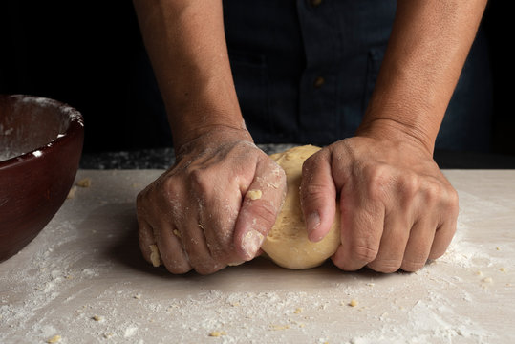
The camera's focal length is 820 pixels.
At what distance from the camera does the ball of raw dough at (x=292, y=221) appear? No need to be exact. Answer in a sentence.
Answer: It's about 59 cm away.
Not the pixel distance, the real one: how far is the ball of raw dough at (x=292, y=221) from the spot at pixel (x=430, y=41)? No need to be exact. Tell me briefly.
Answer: Around 18 cm, point to point.
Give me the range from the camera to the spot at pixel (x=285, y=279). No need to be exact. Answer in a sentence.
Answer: It's about 59 cm away.
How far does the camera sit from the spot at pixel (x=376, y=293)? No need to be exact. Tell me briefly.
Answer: Around 57 cm.
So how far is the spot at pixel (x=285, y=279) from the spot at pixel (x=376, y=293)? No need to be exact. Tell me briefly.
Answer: 7 cm or so.
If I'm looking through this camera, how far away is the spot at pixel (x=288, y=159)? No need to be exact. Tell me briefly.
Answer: Roughly 64 cm.
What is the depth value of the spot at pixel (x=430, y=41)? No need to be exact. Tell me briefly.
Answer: 64 cm or so.
